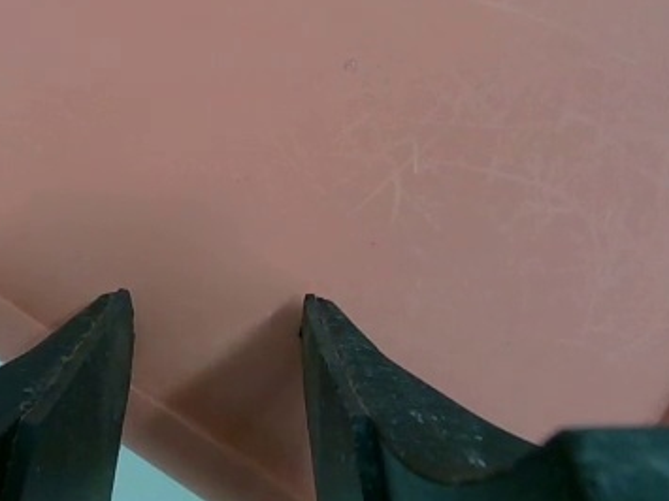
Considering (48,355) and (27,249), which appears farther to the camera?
(27,249)

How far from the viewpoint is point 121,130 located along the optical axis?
152 millimetres

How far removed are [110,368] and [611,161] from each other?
0.361 ft

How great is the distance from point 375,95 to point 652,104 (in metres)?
0.06

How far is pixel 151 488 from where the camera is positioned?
0.936 feet

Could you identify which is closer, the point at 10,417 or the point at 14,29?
the point at 10,417

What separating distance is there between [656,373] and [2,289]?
13.6cm

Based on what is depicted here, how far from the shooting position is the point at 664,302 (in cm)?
16.1

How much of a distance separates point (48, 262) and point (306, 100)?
64mm

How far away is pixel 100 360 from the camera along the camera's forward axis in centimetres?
11.8

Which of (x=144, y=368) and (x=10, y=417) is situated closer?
(x=10, y=417)

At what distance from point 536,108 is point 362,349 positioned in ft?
0.25

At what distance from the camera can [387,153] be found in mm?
157

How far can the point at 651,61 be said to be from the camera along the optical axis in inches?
6.42

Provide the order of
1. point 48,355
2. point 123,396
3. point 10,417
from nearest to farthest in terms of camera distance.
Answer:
point 10,417 < point 48,355 < point 123,396

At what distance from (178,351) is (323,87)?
0.06 m

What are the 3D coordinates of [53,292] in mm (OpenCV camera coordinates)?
(-59, 9, 149)

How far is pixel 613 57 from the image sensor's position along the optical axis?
0.16 metres

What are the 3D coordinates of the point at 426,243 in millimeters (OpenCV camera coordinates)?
(19, -1, 157)

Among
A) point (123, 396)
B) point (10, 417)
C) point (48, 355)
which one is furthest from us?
point (123, 396)

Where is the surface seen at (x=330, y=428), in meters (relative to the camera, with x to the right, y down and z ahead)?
(-0.001, 0.026, 0.108)

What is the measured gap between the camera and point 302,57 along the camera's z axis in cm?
15.7

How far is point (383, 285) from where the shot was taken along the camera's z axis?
0.16 m
